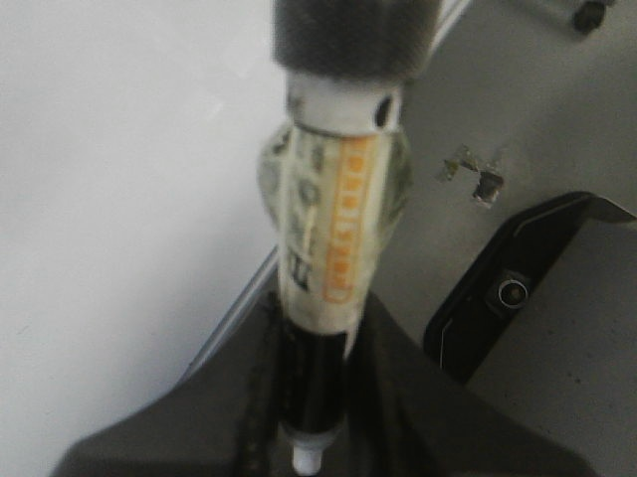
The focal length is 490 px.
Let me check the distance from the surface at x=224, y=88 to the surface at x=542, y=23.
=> ~40.6 in
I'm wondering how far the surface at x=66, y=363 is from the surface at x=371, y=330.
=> About 13.1 in, straight-line.
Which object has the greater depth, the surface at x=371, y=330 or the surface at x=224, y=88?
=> Probably the surface at x=224, y=88.
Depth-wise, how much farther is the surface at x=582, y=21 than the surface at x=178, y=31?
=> Roughly 31.0 in farther from the camera.
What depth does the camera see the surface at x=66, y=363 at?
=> 14.0 in.
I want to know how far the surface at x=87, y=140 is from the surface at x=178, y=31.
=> About 3.4 in, straight-line.
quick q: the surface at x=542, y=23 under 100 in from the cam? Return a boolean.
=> True
